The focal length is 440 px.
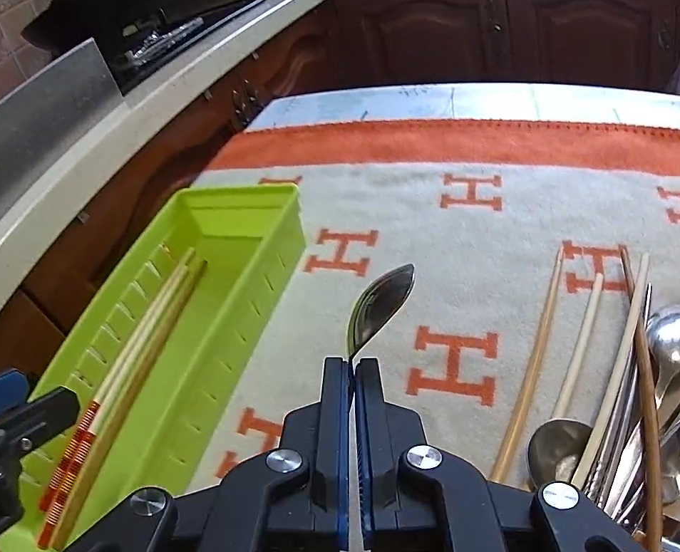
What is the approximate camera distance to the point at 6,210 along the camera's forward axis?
1.045ft

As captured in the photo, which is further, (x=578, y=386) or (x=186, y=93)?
(x=186, y=93)

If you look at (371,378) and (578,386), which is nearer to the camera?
(371,378)

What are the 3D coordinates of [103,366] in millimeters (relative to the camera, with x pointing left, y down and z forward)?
(165, 64, 271)

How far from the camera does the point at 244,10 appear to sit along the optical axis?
2.122 ft

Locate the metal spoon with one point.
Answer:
(375, 310)

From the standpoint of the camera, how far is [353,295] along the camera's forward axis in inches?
10.86

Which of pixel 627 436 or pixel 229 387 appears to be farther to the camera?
pixel 229 387

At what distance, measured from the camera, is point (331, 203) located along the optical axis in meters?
0.349

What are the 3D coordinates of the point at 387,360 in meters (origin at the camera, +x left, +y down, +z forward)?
(-0.026, 0.046, 0.238)

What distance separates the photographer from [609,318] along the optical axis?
21.3 centimetres

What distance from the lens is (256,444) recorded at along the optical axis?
0.221 metres

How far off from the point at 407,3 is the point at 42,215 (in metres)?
0.781

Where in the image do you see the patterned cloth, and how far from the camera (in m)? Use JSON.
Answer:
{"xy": [470, 233], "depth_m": 0.286}

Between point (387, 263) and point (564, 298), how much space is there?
11.6 cm

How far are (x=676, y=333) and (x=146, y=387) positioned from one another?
1.059ft

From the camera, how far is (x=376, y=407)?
98mm

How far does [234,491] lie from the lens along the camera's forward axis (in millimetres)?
71

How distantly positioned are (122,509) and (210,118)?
0.540m
